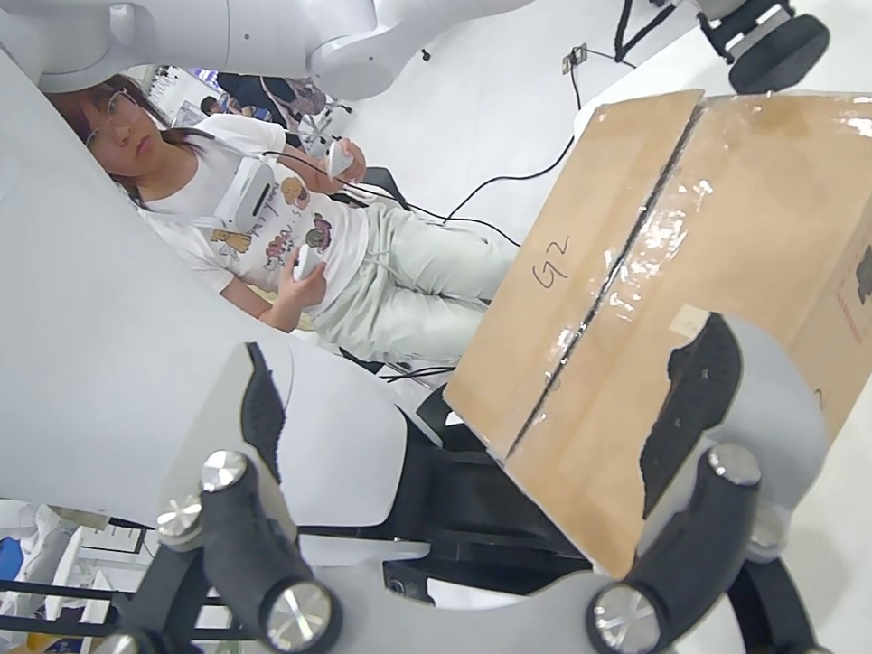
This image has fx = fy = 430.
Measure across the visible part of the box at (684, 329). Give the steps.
True span ≈ 30.3 cm
Edges: (572, 541), (810, 95)
Span in the image = sqrt((810 - 572)^2 + (541 - 95)^2) = 506 px
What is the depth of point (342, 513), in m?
0.45
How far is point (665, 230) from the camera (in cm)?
28.5
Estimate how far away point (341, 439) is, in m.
0.45
